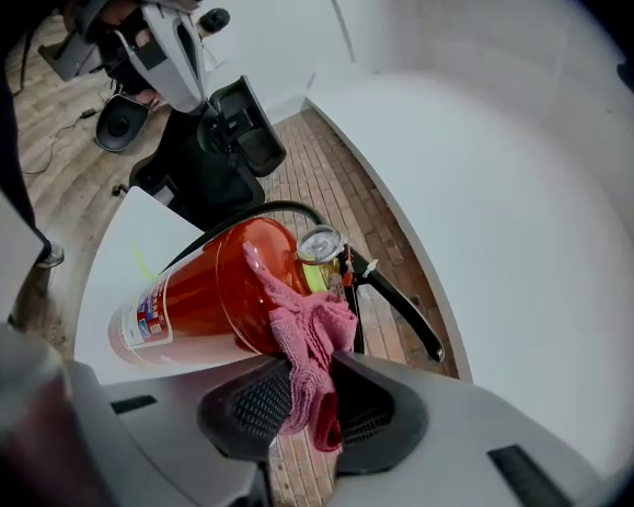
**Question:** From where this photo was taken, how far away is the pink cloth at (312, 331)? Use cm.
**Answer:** Close to 9.9 cm.

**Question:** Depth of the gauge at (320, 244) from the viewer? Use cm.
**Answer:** Somewhere near 13.5 cm.

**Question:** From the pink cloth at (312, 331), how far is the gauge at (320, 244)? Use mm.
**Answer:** Roughly 68 mm.

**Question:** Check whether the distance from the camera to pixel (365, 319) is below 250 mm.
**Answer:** nope

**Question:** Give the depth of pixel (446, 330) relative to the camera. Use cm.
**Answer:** 43.5 cm, roughly.

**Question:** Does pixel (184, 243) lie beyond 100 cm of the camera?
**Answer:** nope

